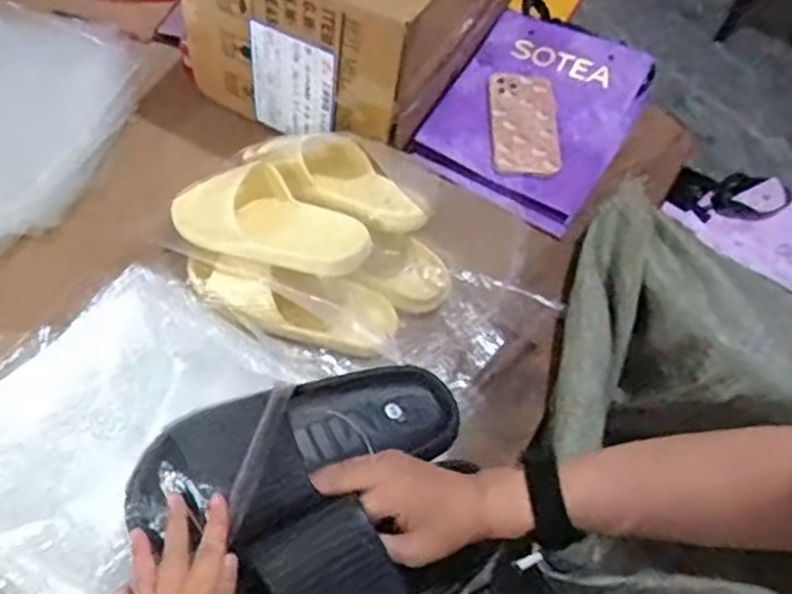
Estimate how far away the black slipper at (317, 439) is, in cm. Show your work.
Edges: (124, 519), (444, 381)
Real size parallel to the image plane ≈ 26.2 cm
Size in pixels = √((444 − 124)² + (519 − 381)²) = 348 px
Focal length ≈ 750 px
Distance from the camera = focal length × real size ÷ size in pixels = 750 × 26.2 ÷ 348 = 56.5 cm
